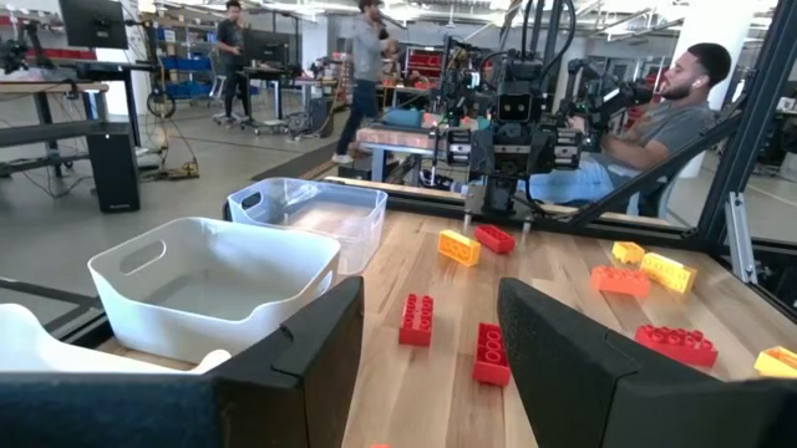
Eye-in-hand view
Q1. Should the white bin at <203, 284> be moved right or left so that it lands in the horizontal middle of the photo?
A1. Right

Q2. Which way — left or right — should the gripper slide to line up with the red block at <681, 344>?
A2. Right

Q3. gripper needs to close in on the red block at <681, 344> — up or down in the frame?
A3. Down

